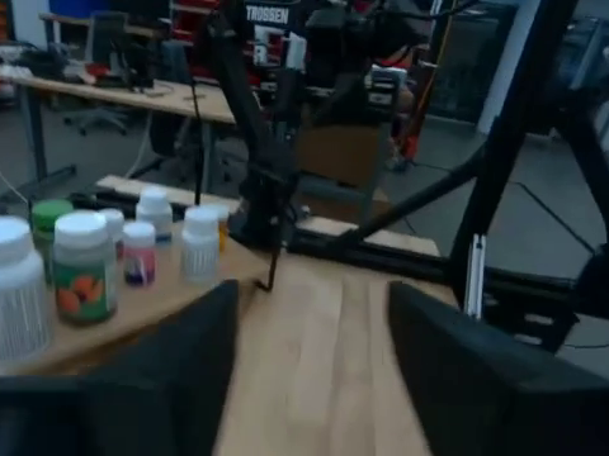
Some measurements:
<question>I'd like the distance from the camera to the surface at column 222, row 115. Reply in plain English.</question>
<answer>The surface at column 222, row 115 lies at roughly 2004 mm from the camera.</answer>
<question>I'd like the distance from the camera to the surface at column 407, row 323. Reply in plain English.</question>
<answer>The surface at column 407, row 323 lies at roughly 96 mm from the camera.</answer>
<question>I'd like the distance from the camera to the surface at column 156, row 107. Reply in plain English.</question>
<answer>The surface at column 156, row 107 lies at roughly 2023 mm from the camera.</answer>
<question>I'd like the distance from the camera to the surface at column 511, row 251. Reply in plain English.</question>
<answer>The surface at column 511, row 251 lies at roughly 2833 mm from the camera.</answer>
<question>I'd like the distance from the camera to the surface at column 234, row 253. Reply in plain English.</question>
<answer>The surface at column 234, row 253 lies at roughly 630 mm from the camera.</answer>
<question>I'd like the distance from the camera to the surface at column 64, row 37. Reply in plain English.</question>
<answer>The surface at column 64, row 37 lies at roughly 4027 mm from the camera.</answer>
